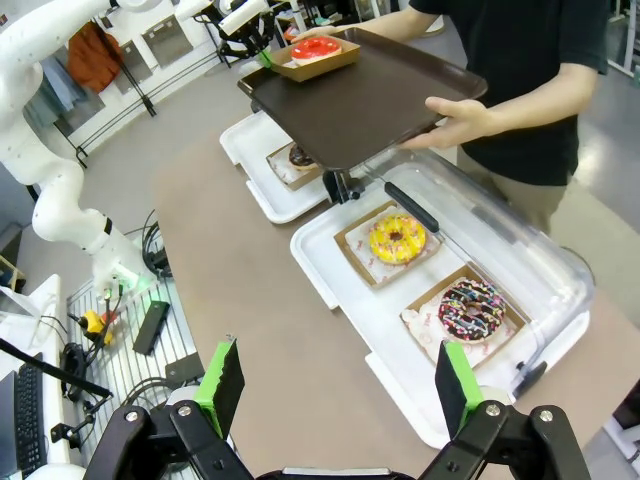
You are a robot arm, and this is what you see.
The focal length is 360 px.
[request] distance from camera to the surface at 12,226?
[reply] It's 336.9 centimeters away.
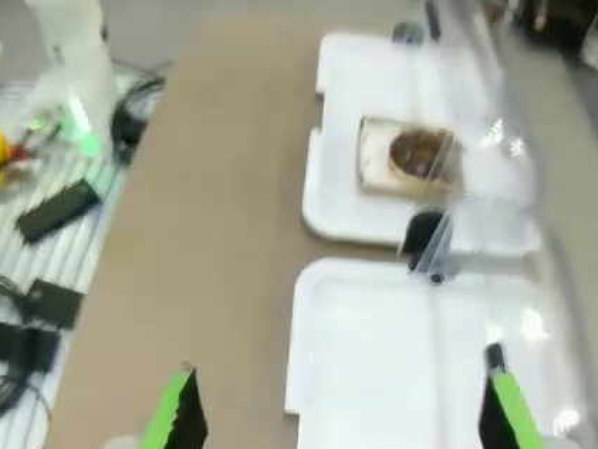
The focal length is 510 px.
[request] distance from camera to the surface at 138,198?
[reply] It's 65.3 centimeters away.
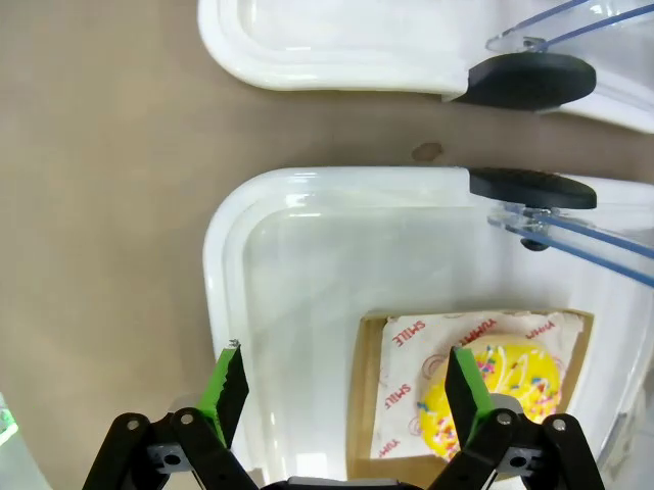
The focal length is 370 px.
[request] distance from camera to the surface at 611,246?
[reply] It's 19.7 centimeters away.
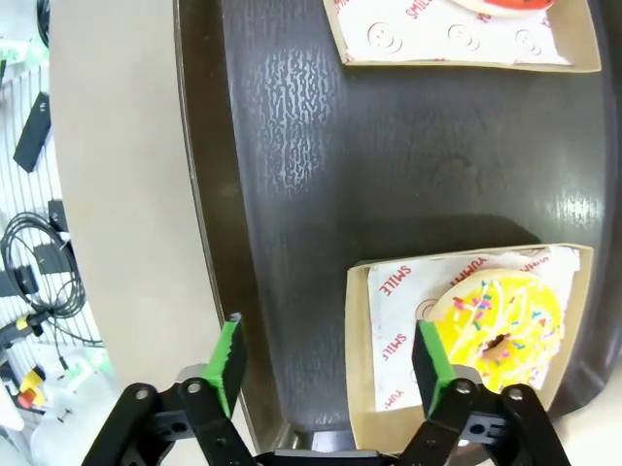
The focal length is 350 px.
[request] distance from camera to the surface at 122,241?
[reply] It's 40.9 centimeters away.
